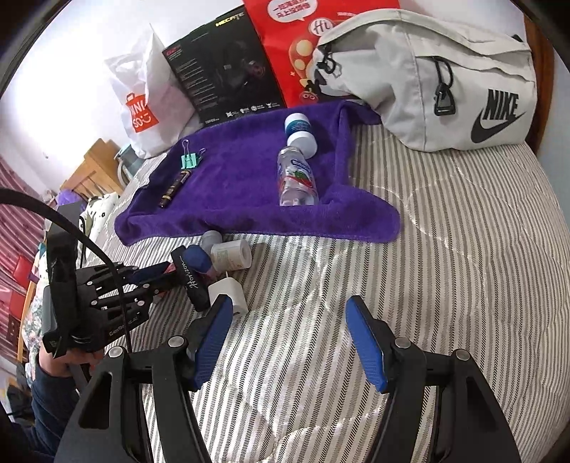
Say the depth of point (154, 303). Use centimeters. roughly 22.1 cm
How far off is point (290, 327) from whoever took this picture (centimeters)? roughly 16.9 cm
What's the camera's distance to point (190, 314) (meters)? roughly 0.202 m
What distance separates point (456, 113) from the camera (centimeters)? roughly 15.3 cm
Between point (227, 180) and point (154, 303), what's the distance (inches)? roughly 7.5 in
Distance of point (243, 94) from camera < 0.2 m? nope
